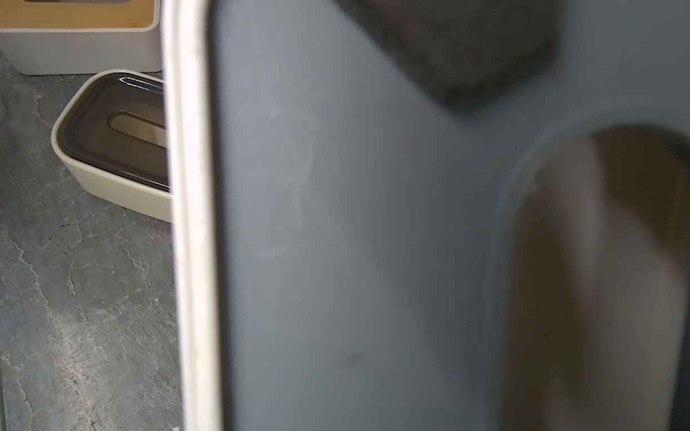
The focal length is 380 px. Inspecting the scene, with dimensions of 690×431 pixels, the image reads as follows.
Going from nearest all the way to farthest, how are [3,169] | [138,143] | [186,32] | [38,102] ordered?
[186,32], [138,143], [3,169], [38,102]

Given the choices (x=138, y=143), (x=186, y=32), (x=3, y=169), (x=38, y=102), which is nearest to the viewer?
(x=186, y=32)

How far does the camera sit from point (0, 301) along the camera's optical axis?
1.161ft

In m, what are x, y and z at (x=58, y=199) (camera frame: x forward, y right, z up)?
(0.403, -0.304, 0.015)

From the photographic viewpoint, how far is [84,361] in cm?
34.5

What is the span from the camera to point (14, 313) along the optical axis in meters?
0.352

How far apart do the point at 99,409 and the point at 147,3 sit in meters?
0.418

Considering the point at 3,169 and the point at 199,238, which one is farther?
the point at 3,169

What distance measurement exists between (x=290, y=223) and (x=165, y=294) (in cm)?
37.9

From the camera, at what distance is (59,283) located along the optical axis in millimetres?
369

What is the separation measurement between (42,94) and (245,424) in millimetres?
551

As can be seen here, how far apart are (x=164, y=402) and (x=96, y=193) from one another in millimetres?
207

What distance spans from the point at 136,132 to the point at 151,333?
0.184m

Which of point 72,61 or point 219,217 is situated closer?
point 219,217

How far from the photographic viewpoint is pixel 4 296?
14.01 inches

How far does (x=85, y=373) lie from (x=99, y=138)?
0.204m

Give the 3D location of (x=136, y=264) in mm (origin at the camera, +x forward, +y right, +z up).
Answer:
(388, -214, -47)

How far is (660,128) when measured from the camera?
52mm

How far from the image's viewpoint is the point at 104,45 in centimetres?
44.1

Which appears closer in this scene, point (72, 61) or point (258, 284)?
point (258, 284)

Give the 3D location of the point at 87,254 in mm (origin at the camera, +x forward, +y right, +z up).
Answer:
(384, -261, -37)

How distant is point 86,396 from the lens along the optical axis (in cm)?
33.4

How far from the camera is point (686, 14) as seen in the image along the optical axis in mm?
50
